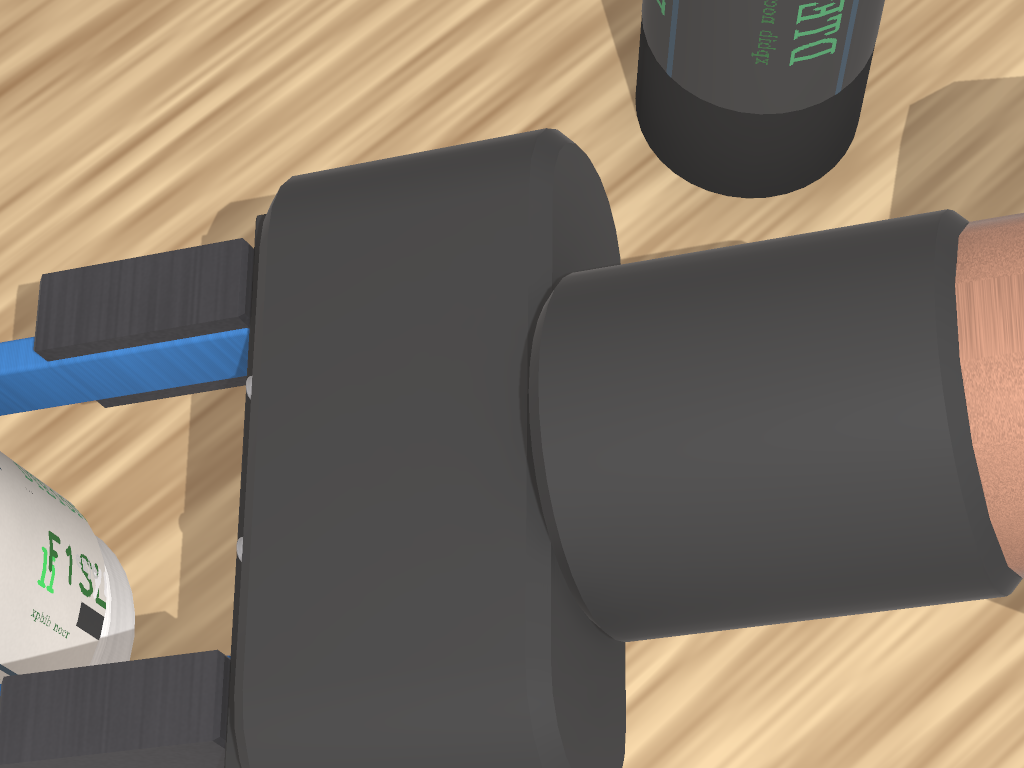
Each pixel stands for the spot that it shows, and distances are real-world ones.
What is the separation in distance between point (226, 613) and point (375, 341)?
15.5cm

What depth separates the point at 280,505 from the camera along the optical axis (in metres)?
0.502

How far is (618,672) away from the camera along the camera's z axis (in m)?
0.508

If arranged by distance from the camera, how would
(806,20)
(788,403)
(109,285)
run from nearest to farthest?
(788,403)
(109,285)
(806,20)

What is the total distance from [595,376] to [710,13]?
0.184 m

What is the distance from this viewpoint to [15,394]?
568 mm

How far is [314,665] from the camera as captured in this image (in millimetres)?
485

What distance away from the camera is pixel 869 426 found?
456 mm

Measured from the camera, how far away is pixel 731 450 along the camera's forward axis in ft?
1.523

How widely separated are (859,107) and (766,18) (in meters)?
0.073

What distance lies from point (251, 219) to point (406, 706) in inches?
9.71

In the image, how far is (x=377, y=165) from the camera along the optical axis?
534 millimetres

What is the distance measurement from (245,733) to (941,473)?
13.5 centimetres

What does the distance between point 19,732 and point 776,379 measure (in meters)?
0.165

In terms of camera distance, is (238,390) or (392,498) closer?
(392,498)

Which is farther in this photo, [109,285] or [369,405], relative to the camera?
[109,285]

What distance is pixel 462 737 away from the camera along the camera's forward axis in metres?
0.473

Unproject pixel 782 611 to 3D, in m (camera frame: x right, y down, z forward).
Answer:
(0.049, 0.041, 0.483)

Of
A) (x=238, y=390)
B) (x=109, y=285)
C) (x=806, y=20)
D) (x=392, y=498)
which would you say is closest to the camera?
(x=392, y=498)

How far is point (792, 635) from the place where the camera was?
64.2 cm

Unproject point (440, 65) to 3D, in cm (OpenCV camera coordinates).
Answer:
(-1.9, -8.6, 71.9)

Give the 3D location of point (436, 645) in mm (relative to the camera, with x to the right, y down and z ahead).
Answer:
(-14, 47, 478)

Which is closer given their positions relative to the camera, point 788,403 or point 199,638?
point 788,403
